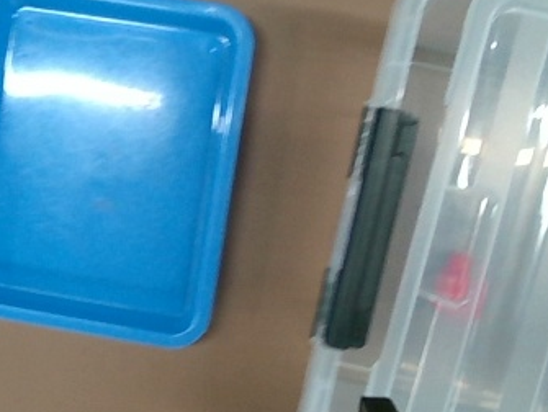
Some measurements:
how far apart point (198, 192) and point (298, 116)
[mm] Approx. 123 millimeters.
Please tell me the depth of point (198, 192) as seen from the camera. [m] Approx. 0.626 meters.
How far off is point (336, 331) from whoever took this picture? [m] Approx. 0.470 meters.
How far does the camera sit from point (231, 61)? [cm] Approx. 60.0 centimeters.
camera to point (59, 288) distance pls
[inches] Approx. 24.8 inches.
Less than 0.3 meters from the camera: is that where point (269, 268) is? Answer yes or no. No.
